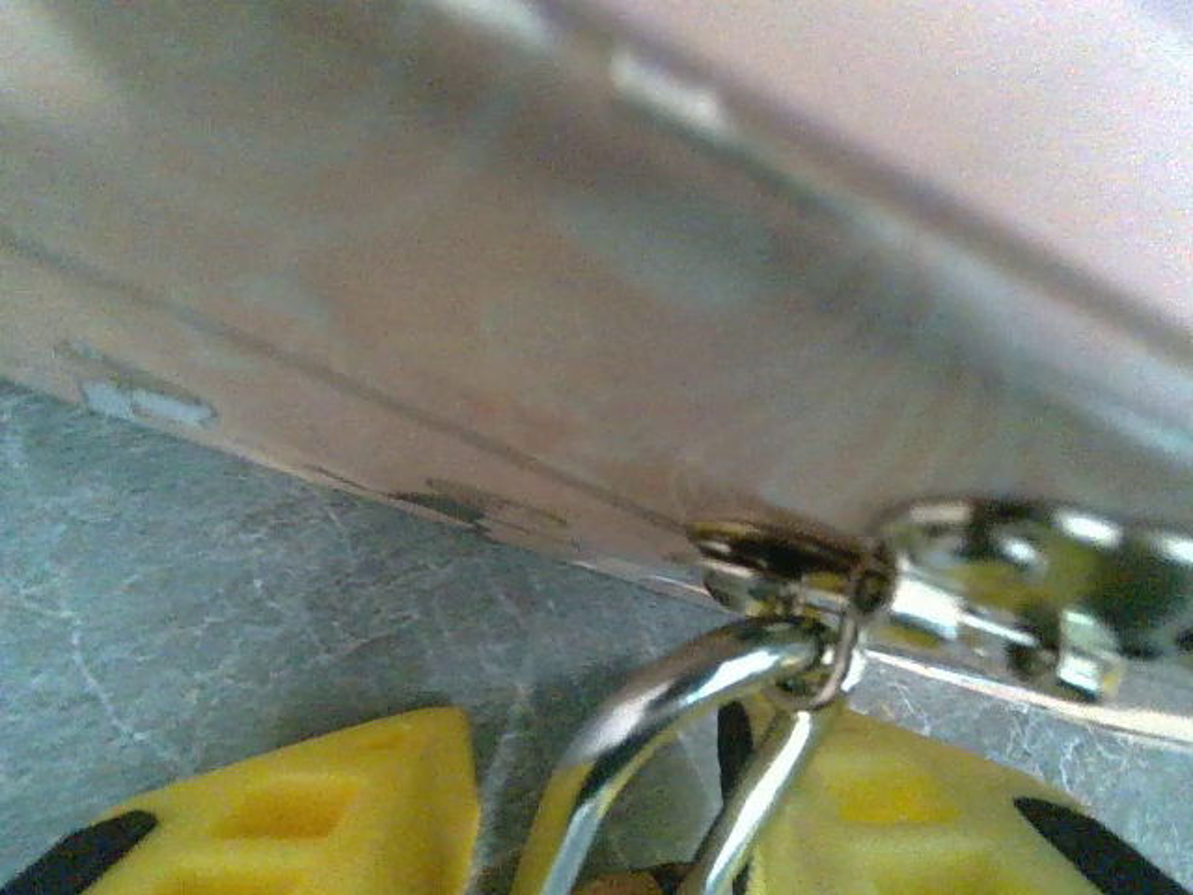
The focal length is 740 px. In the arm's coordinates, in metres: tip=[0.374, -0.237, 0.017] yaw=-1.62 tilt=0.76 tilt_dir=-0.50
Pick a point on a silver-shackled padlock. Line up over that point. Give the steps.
Silver-shackled padlock: at (644, 716)
Where the gripper would land: (581, 715)
Error right in the picture ≈ -0.007 m (as if seen from straight overhead; perspective puts the point's pixel right of the landing spot)
Error up in the picture ≈ 0.005 m
Picture right, in the arm's axes = (cos(yaw), sin(yaw)) = (cos(-1.62), sin(-1.62)) = (-0.049, -0.999)
Picture up, in the arm's axes = (-sin(yaw), cos(yaw)) = (0.999, -0.049)
Move = error right · picture right + error up · picture up = -0.007 · (-0.049, -0.999) + 0.005 · (0.999, -0.049) = (0.005, 0.007) m
New position = tip + move = (0.374, -0.237) + (0.005, 0.007) = (0.379, -0.230) m
Length of the move = √(0.005² + 0.007²) = 0.009 m
Lined up to begin with (within 0.02 m)? 0.009 < 0.02, so yes
